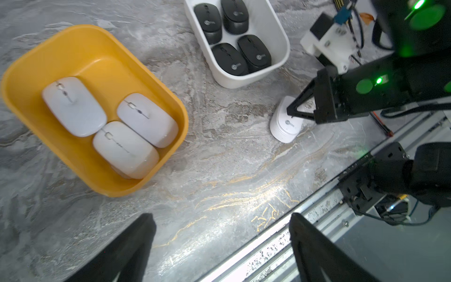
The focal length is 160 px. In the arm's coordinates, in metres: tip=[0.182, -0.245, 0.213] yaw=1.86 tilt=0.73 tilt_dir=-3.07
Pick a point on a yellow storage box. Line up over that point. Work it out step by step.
Yellow storage box: pixel (136, 61)
Spot straight below the gripper: (202, 191)
Offset right in the picture ≈ -0.113 m
Offset up in the picture ≈ 0.194 m
Picture right, in the arm's axes = (cos(yaw), sin(yaw)) = (cos(1.86), sin(1.86)) = (-0.285, 0.958)
Picture up, in the arm's axes = (-sin(yaw), cos(yaw)) = (-0.958, -0.285)
Move = offset right × picture right + offset up × picture up = -0.113 × (-0.285, 0.958) + 0.194 × (-0.958, -0.285) = (-0.154, -0.164) m
New position = tip + move = (0.182, -0.245) + (-0.154, -0.164) = (0.028, -0.409) m
Length of the move = √((-0.154)² + (-0.164)²) = 0.225 m
Lined up already (within 0.02 m)? 0.225 ≥ 0.02, so no
